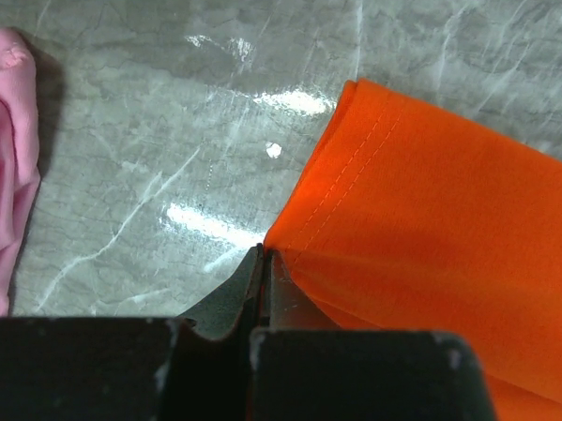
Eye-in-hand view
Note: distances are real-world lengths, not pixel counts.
Query: distance from the point at (253, 181) to the point at (508, 47)? Reply in plain English.
Result: ~11.2 centimetres
Query: distance from the point at (450, 418) to the point at (451, 43)? Reply in plain English.
Result: ~14.6 centimetres
Query: distance from the point at (512, 280) to the point at (505, 376)? Reply in plain English.
Result: ~4.2 centimetres
Query: Looking at this photo, what's the depth of the point at (451, 43)? Reply in plain English.
Result: I'd say 13.9 centimetres.
Query: What is the depth value of the point at (512, 280)? Reply in plain English.
Result: 14.6 centimetres.
Query: What's the range from the camera to the point at (508, 47)? Reply in plain English.
Result: Looks like 13.6 centimetres.
Query: What's the range from the camera to the point at (253, 181)? Reply in plain English.
Result: Around 16.3 centimetres.
Query: The point at (148, 156) vs the point at (450, 418): is the first one nearer the camera? Answer yes or no.
Result: No
